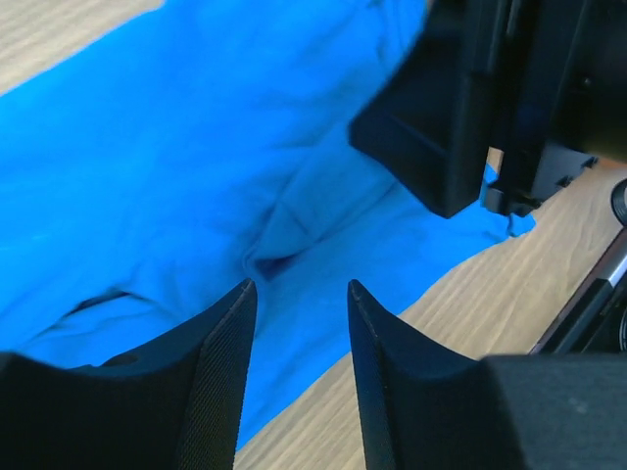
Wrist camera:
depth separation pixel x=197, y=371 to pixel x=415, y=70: 0.066 m
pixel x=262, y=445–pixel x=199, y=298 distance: 0.095 m
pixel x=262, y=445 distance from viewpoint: 0.217 m
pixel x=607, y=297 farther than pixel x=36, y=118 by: 0.141 m
